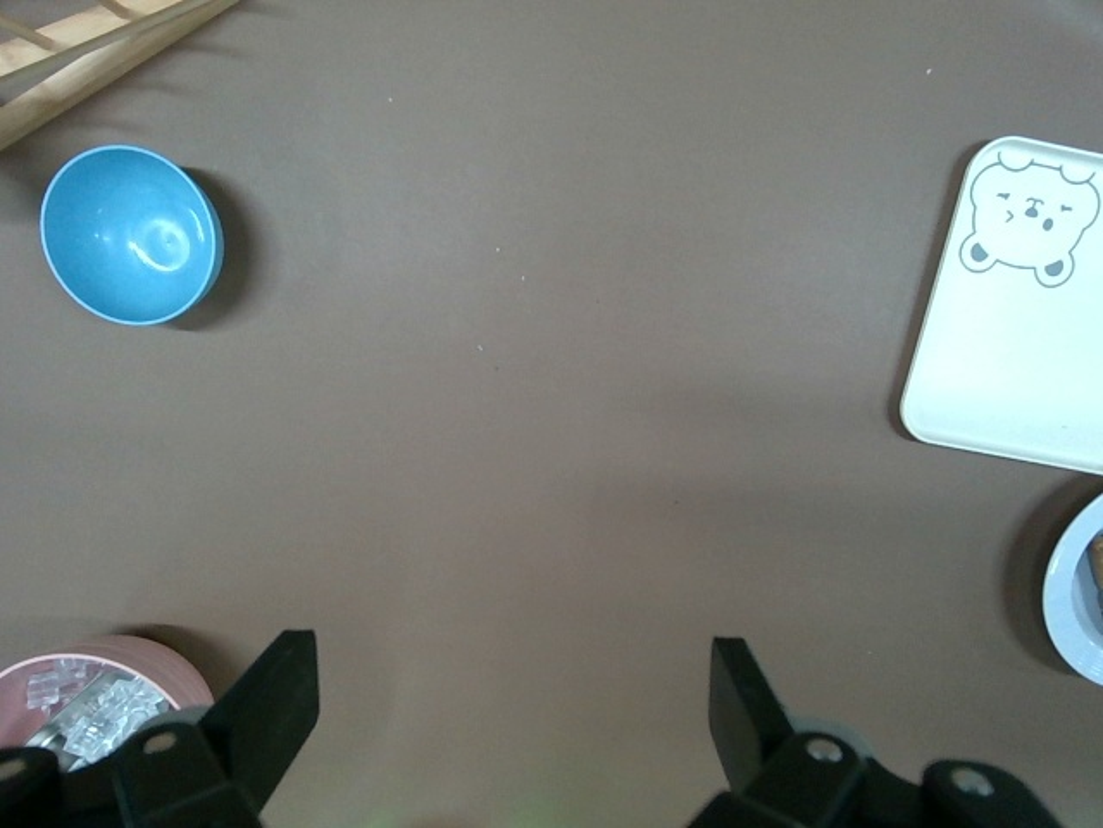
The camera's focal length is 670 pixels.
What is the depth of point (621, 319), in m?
0.59
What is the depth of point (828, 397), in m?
0.60
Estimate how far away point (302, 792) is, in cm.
66.2
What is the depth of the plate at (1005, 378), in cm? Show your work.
Actual size: about 27.0 cm
Edges: (998, 454), (1054, 145)
Size in pixels = sqrt((1054 - 998)^2 + (454 - 145)^2) = 314 px
Distance from the camera = focal length * actual size / size in pixels = 670 * 27.0 / 314 = 57.6 cm
